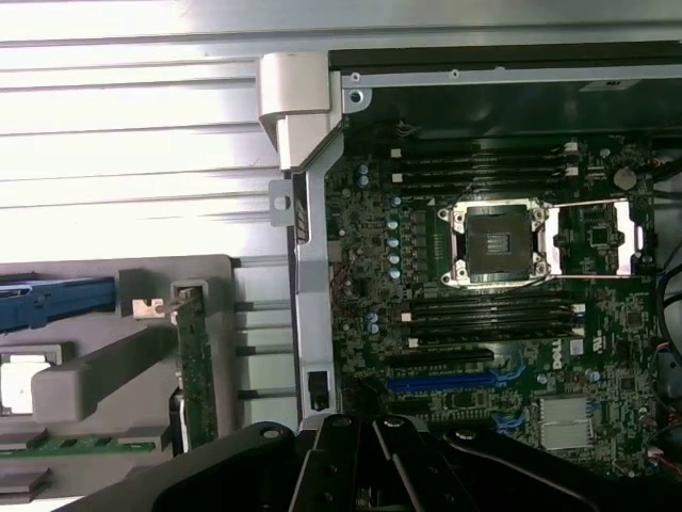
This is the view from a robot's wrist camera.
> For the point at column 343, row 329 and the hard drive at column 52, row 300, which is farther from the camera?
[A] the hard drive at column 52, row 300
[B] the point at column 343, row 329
B
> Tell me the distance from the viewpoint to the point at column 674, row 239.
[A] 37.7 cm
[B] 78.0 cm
A
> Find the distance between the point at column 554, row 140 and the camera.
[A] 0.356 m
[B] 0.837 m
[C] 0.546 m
A
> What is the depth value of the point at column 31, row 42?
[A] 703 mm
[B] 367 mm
B
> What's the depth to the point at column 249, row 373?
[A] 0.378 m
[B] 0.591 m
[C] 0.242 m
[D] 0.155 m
A
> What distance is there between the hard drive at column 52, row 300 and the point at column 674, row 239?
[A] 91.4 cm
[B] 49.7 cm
B
